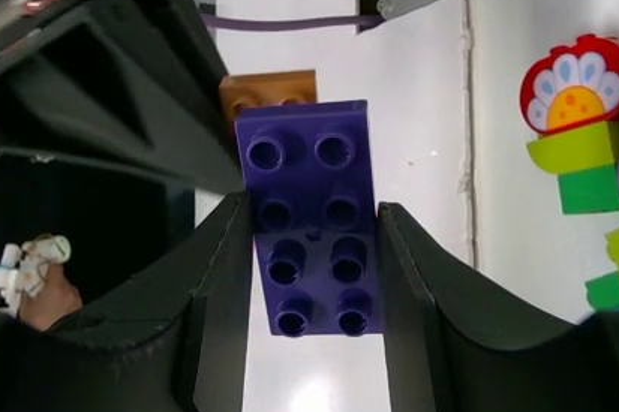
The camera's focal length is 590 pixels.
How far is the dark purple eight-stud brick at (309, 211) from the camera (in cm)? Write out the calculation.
Actual span: about 6.0 cm
Endpoints: (299, 105), (321, 335)
Span in the image = sqrt((321 - 299)^2 + (335 - 105)^2) = 231 px
Depth = focal length * actual span / span in the image = 590 * 6.0 / 231 = 15.3 cm
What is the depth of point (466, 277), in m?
0.093
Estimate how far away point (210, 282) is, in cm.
9.1
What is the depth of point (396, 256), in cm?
11.0
